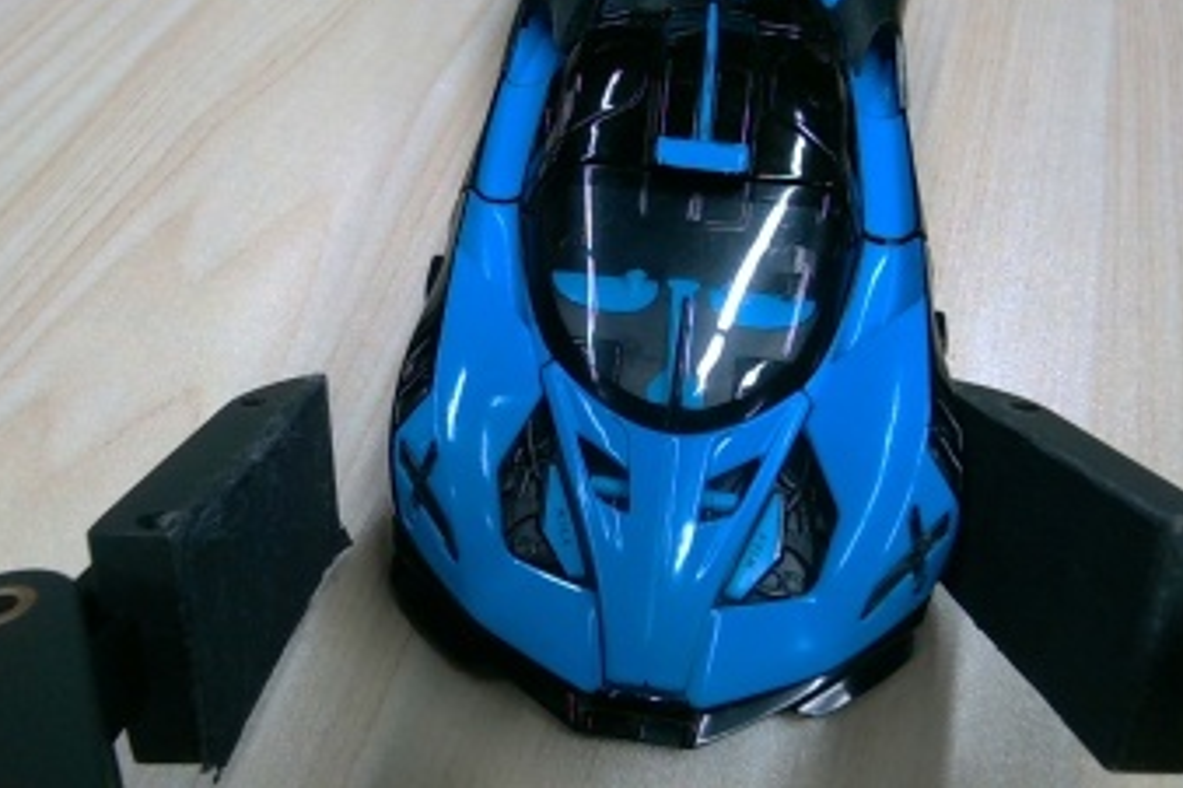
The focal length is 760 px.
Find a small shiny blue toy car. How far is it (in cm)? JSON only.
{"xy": [677, 446], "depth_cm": 9.0}
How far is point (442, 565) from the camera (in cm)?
8.8
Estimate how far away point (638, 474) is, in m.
0.089
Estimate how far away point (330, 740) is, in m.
0.095
